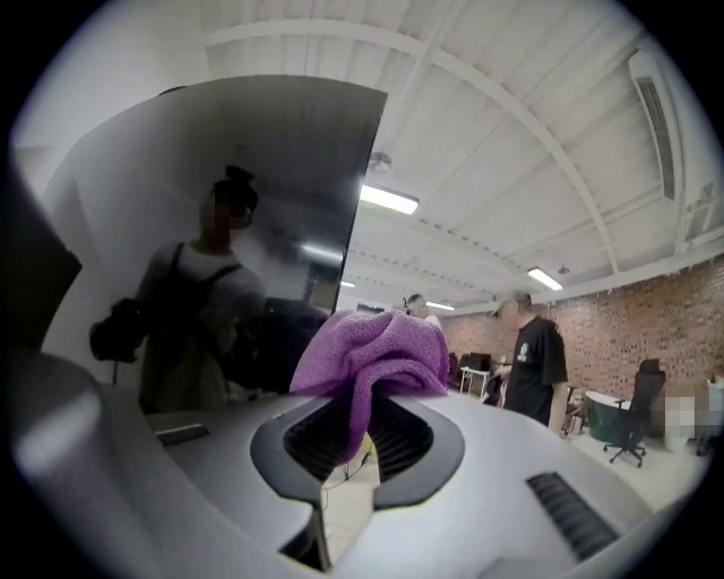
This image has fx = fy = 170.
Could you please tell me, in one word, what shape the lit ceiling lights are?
Rectangular
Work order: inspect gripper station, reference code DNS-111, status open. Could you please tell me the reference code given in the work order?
The reference code in the work order is DNS-111.
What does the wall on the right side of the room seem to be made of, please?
The wall on the right seems to be made of brick.
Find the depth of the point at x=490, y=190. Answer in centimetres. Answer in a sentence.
In camera coordinates, the point at x=490, y=190 has a depth of 142.9 cm.
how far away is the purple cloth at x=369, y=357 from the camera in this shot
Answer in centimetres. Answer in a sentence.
The camera is separated from the purple cloth at x=369, y=357 by 9.5 cm.
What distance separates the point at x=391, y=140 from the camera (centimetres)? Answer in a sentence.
The point at x=391, y=140 is at a depth of 122.3 cm.
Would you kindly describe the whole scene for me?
A gripper is in the foreground with a purple cloth at its jaws, and a large dark glossy panel on the left reflects a person. Behind it is a bright room with a white ceiling and a brick wall. A person in a black T-shirt stands on the right, near a black office chair.
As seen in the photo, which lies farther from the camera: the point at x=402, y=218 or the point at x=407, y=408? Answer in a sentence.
Comparing how far the point at x=402, y=218 and the point at x=407, y=408 are from the camera, the farther is the point at x=402, y=218.
